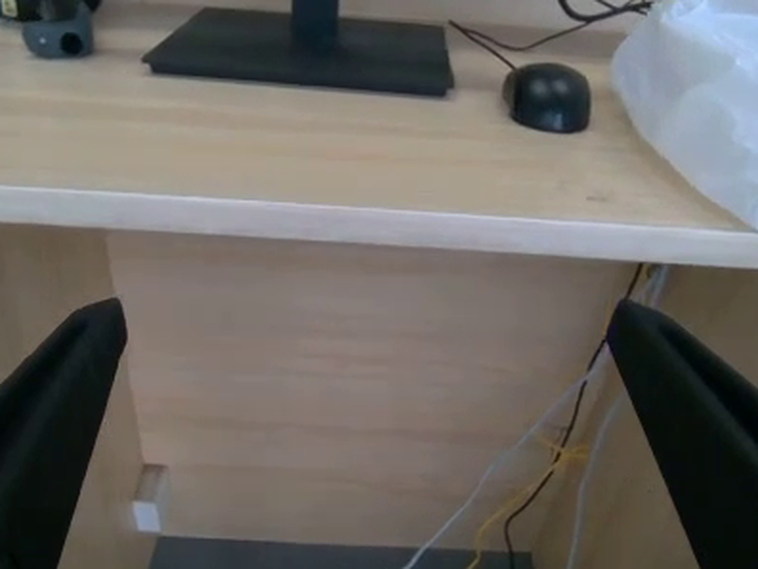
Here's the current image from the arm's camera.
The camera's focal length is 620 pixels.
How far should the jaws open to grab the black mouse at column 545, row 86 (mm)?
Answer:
I'd estimate 55 mm.
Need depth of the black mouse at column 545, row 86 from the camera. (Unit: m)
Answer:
About 0.403 m.
